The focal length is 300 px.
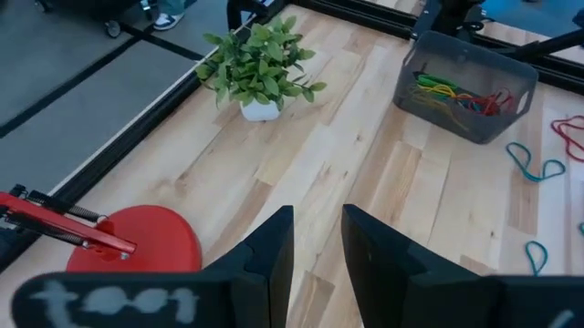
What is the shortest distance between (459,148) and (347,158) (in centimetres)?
19.3

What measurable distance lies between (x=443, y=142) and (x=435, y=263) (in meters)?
0.487

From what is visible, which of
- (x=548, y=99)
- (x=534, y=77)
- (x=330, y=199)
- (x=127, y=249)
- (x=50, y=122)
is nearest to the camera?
(x=127, y=249)

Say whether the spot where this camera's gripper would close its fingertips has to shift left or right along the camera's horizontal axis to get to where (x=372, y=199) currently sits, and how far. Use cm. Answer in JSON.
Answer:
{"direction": "right", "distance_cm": 10.4}

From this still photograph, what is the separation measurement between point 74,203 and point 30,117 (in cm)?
166.6

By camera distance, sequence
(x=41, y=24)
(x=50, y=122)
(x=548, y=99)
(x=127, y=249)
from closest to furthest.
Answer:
1. (x=127, y=249)
2. (x=548, y=99)
3. (x=50, y=122)
4. (x=41, y=24)

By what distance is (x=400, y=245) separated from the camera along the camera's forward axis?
0.239 ft

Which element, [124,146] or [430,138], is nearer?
[124,146]

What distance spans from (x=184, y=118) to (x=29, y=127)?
5.292ft

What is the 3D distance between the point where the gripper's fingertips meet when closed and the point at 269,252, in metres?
0.043

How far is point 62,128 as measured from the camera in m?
1.552

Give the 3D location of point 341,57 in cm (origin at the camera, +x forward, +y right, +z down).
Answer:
(61.3, 10.0, -22.7)

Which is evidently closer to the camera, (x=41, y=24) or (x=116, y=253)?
(x=116, y=253)

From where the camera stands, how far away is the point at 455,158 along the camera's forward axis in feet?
1.564

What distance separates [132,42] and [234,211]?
6.846 ft

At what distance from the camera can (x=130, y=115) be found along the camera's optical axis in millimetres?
1629

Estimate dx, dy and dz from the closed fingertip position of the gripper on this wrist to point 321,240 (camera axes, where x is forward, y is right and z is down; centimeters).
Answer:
(28.1, 2.7, 7.7)

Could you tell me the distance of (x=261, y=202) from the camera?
417 millimetres

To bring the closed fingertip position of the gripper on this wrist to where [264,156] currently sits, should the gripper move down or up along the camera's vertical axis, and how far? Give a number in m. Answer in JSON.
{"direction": "up", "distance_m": 0.036}

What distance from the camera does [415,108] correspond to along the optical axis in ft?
1.694

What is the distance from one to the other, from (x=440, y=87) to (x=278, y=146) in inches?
13.18

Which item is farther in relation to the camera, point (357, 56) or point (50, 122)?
point (50, 122)

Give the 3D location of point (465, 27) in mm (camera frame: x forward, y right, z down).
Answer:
(619, 364, -295)

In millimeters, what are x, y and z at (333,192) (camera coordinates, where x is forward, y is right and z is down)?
(431, 58, 37)

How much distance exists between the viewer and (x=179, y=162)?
0.448 metres

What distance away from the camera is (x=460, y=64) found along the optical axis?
561 millimetres

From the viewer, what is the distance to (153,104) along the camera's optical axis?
497 mm
